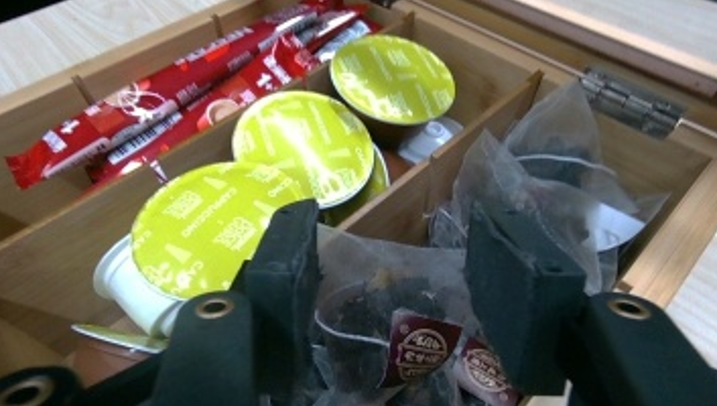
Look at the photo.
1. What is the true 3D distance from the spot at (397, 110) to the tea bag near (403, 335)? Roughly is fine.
I get 93 millimetres.
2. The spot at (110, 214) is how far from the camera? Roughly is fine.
153 millimetres, roughly.
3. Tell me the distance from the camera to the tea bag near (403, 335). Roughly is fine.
That's 111 millimetres.
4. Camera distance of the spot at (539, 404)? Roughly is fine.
Roughly 101 millimetres.
